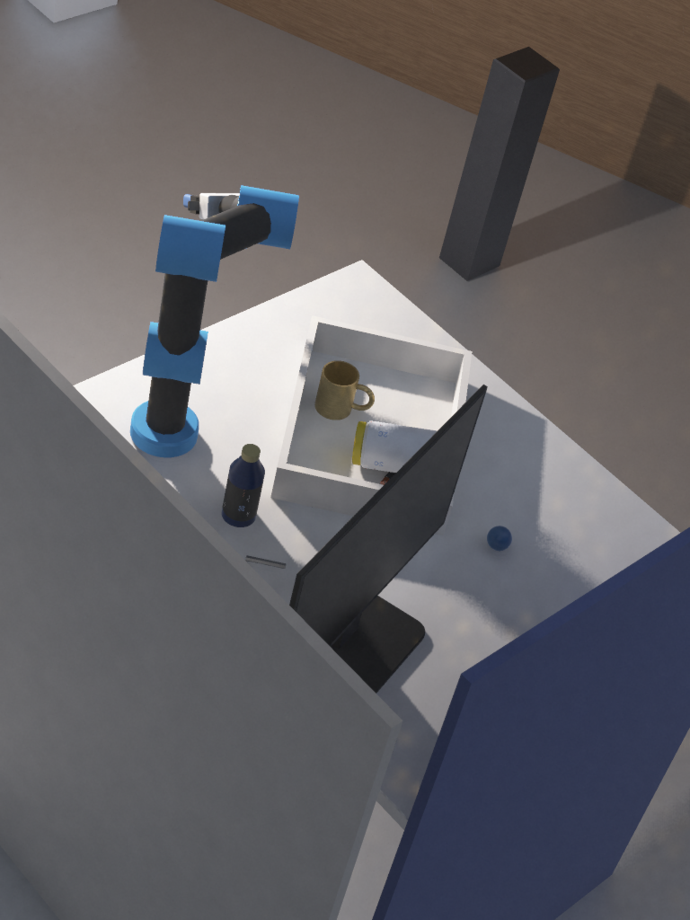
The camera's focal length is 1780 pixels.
What distance is the bottle at (243, 488) from the camera at (meters)? A rough figure will do. Answer: 2.9
How far into the scene is the jar at (386, 445), counting from the camera (meters)? A rough figure will do. Answer: 3.0
The mug at (340, 391) from the ball at (499, 538), distance (meters)? A rough figure will do. Answer: 0.4
I want to know how far the ball at (499, 538) is from the camera. Answer in meters. A rough figure will do. Answer: 3.0
the depth at the mug at (340, 391) (meters)? A rough figure will do. Answer: 3.1
Which object, the spot at pixel (378, 187) or the spot at pixel (308, 411), has more distance to the camera? Answer: spot at pixel (378, 187)
So how far is the spot at pixel (483, 358) from the jar at (386, 445) (meters)? A rough figure will do. Answer: 1.8
